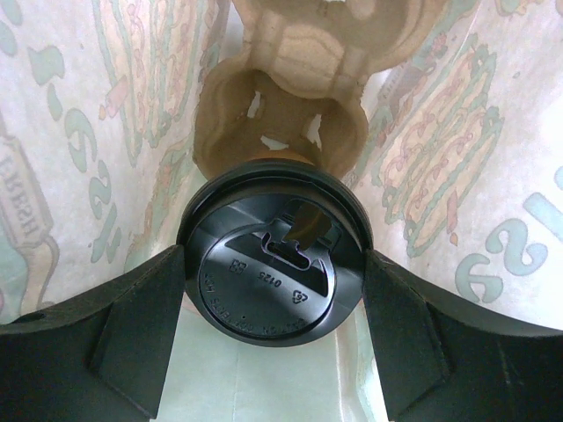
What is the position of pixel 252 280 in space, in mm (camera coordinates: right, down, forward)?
(-11, 30, 145)

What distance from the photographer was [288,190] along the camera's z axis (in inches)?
5.31

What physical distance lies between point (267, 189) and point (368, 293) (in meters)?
0.056

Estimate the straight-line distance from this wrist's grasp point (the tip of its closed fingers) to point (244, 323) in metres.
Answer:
0.033

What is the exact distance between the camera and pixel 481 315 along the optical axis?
75mm

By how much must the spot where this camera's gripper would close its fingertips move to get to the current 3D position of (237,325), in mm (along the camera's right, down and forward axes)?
(-16, 32, 1)

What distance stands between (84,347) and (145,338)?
3.2 centimetres

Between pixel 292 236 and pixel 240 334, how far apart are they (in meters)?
0.051

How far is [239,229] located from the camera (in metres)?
0.139

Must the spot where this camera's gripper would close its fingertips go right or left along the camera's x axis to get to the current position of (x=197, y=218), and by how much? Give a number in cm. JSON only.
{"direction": "left", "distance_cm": 3.0}

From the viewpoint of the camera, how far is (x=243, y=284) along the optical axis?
0.477 ft

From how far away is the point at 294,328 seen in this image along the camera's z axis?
152 mm

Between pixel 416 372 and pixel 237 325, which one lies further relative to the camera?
pixel 237 325

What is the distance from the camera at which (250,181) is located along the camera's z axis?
0.141m

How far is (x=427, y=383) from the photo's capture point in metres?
0.081

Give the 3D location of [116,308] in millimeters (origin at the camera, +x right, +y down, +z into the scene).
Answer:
(-39, 24, 83)

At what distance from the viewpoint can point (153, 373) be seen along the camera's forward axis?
10.7cm

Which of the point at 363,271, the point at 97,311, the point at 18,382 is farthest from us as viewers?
the point at 363,271

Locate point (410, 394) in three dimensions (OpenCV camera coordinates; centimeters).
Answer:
(3.5, 4.9, 9.2)

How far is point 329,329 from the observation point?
0.497 feet

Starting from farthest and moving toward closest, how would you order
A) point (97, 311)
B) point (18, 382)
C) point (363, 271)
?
point (363, 271), point (97, 311), point (18, 382)

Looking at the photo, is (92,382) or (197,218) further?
(197,218)

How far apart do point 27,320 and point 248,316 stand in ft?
0.302

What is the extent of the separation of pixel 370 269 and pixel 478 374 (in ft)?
0.228

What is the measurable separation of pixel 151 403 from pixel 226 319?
0.158 ft

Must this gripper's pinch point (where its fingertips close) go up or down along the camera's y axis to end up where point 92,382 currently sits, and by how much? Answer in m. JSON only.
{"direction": "down", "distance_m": 0.018}

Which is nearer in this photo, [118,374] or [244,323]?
[118,374]
